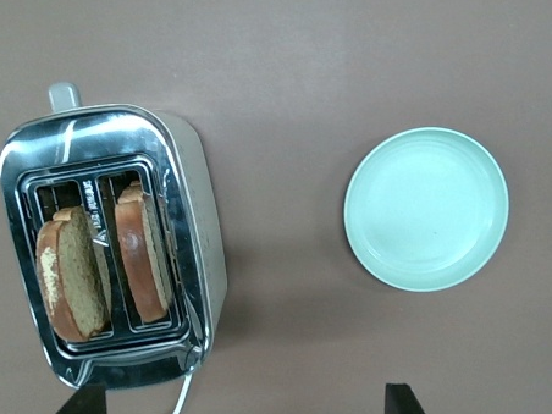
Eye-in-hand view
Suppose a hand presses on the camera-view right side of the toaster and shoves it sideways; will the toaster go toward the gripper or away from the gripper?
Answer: Away from the gripper.
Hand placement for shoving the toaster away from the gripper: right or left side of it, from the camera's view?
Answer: Right.
